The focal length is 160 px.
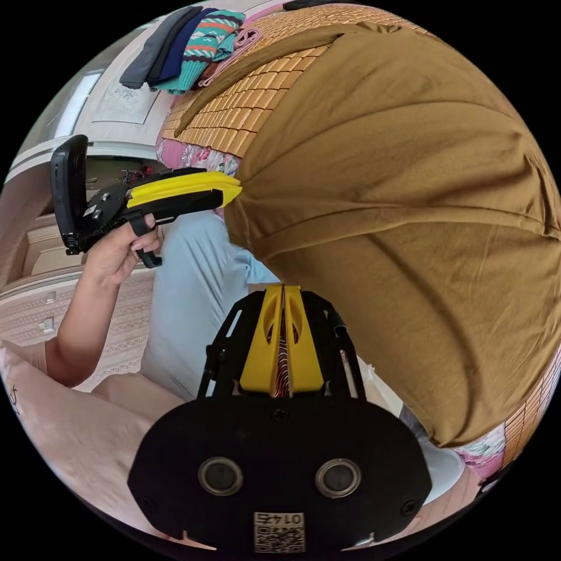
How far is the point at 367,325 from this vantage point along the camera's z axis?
0.123 metres

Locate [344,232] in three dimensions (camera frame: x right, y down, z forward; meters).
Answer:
(0.049, -0.042, 0.121)

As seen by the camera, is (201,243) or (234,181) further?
(201,243)

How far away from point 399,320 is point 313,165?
0.487 feet

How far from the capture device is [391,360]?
0.373 feet

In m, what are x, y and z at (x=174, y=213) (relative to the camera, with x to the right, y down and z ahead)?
(-0.106, -0.071, 0.132)

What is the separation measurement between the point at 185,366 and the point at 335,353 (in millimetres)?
225

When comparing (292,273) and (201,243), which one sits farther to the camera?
(201,243)

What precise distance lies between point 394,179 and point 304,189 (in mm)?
77

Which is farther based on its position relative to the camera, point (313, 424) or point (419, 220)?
point (419, 220)

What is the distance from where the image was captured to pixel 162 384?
0.180 metres

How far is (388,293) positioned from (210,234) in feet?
0.873

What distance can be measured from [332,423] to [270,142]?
228 millimetres

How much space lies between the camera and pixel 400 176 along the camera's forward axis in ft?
0.282

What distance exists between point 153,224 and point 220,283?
0.137m

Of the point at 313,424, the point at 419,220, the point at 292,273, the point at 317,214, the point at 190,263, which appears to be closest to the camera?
the point at 313,424

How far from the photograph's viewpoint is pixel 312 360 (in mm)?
67

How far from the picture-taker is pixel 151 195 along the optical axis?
0.110 meters

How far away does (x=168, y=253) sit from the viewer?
0.232m

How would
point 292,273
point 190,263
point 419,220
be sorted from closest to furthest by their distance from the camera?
1. point 419,220
2. point 292,273
3. point 190,263

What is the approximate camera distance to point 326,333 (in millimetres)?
79

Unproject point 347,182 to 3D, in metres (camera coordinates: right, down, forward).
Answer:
(0.052, -0.083, 0.111)

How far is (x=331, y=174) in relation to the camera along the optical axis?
0.116m
